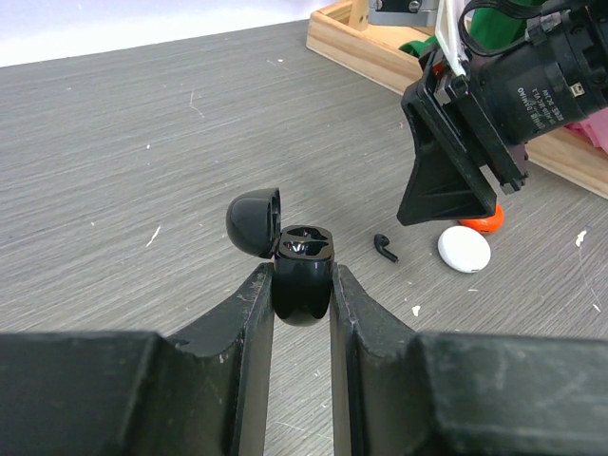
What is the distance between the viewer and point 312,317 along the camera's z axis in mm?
127

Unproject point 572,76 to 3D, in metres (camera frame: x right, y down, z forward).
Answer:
(0.140, -0.080, 0.192)

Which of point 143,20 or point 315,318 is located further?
point 143,20

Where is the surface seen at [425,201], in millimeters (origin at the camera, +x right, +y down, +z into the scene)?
(91, -21, 278)

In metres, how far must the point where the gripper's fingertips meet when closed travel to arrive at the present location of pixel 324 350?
0.160

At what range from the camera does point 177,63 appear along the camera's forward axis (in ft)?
1.676

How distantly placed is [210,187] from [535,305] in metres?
0.332

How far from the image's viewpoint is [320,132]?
18.13 inches

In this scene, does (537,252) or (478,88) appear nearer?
(478,88)

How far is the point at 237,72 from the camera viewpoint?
20.40 inches

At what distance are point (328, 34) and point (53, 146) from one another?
400 millimetres

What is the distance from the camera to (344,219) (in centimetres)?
37.6

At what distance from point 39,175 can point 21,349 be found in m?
0.400

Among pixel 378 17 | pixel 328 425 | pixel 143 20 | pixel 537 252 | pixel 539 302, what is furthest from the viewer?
pixel 143 20

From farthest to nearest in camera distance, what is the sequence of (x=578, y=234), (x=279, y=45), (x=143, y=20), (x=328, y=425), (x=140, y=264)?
(x=279, y=45) → (x=143, y=20) → (x=578, y=234) → (x=140, y=264) → (x=328, y=425)

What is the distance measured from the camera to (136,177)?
371 mm

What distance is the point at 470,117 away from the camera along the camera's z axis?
0.215 metres

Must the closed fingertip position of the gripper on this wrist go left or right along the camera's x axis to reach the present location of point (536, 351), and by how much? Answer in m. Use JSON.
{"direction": "right", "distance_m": 0.023}

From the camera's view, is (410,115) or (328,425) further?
(328,425)

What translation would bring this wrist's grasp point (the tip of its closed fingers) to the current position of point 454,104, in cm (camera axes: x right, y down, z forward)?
(9.0, -9.0, 6.7)

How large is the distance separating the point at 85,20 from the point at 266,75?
250 millimetres

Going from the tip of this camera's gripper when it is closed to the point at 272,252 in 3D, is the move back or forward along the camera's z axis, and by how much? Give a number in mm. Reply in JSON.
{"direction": "back", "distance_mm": 23}

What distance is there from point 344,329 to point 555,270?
14.93 inches

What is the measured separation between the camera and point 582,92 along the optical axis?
0.635ft

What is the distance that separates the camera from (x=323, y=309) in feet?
0.417

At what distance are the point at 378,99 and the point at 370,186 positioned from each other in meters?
0.181

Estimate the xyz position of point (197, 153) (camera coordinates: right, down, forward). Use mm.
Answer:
(-117, -83, 405)
